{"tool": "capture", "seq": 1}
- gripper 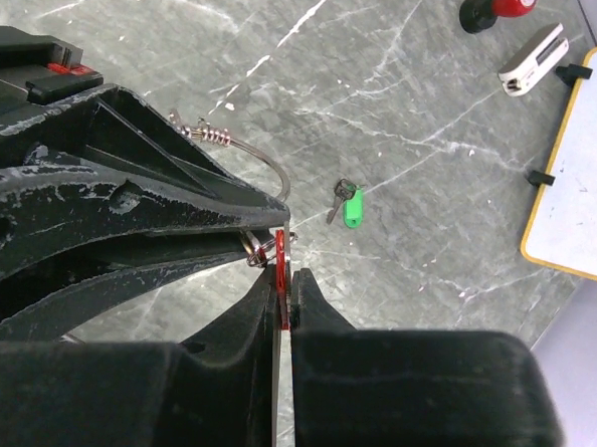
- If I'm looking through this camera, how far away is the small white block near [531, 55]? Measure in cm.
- 47.7 cm.
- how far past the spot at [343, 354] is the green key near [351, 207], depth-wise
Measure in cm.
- 40.5 cm.
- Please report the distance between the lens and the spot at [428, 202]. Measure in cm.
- 49.1 cm.
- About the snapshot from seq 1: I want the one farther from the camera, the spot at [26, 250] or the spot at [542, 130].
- The spot at [542, 130].
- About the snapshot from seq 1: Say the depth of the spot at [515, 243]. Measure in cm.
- 56.6 cm.
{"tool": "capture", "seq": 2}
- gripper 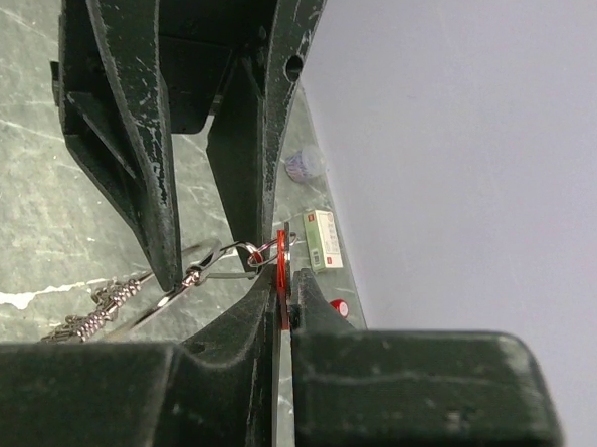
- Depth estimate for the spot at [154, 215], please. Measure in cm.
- 13.5 cm.
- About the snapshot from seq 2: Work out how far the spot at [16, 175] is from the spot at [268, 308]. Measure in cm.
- 43.1 cm.
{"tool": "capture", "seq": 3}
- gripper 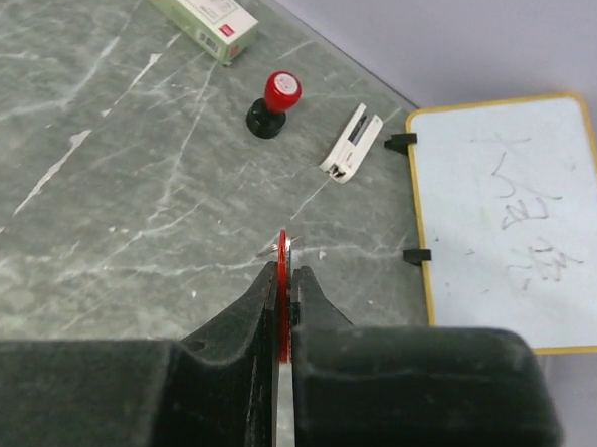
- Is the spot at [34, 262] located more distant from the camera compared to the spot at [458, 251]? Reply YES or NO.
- NO.
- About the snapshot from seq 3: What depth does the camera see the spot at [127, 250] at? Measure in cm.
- 35.5 cm.
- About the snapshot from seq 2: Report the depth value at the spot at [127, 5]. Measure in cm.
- 10.9 cm.
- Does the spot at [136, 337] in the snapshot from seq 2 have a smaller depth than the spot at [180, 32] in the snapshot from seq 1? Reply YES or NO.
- NO.
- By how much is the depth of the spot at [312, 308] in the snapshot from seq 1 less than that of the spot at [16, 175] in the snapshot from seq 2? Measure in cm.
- 31.3 cm.
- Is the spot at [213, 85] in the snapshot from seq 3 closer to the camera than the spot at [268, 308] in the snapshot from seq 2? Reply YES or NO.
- NO.
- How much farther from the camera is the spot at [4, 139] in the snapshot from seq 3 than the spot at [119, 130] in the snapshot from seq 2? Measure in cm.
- 19.5 cm.
